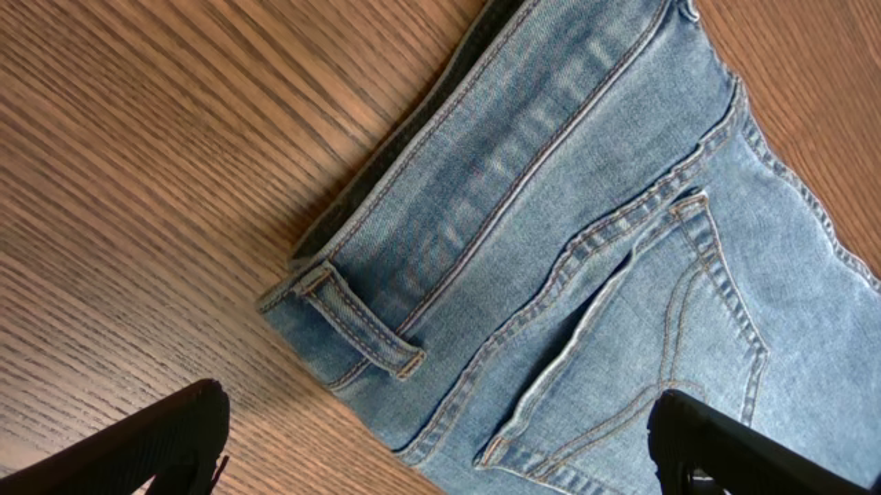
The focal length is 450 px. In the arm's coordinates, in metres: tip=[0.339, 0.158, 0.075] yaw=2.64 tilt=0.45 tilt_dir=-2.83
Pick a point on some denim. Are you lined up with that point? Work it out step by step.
Denim: at (573, 255)
Going straight down, the gripper lands at: (374, 311)
Error right in the image ≈ 0.085 m
Error up in the image ≈ 0.018 m
Image right, in the arm's axes = (cos(yaw), sin(yaw)) = (cos(2.64), sin(2.64)) = (-0.877, 0.481)
Image up, in the arm's axes = (-sin(yaw), cos(yaw)) = (-0.481, -0.877)
Move = error right × image right + error up × image up = 0.085 × (-0.877, 0.481) + 0.018 × (-0.481, -0.877) = (-0.083, 0.025) m
Goal = tip + move = (0.339, 0.158) + (-0.083, 0.025) = (0.256, 0.183) m
Distance to move = √((-0.083)² + 0.025²) = 0.087 m
Lined up (within 0.02 m)? 0.087 ≥ 0.02, so no
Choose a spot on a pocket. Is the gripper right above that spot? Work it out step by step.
Pocket: at (665, 336)
Going straight down, the gripper lands at: (374, 311)
Error right in the image ≈ 0.148 m
Error up in the image ≈ -0.026 m
Image right, in the arm's axes = (cos(yaw), sin(yaw)) = (cos(2.64), sin(2.64)) = (-0.877, 0.481)
Image up, in the arm's axes = (-sin(yaw), cos(yaw)) = (-0.481, -0.877)
Move = error right × image right + error up × image up = 0.148 × (-0.877, 0.481) + (-0.026) × (-0.481, -0.877) = (-0.117, 0.094) m
Goal = tip + move = (0.339, 0.158) + (-0.117, 0.094) = (0.222, 0.252) m
Distance to move = √((-0.117)² + 0.094²) = 0.150 m
Lined up (within 0.02 m)? 0.150 ≥ 0.02, so no
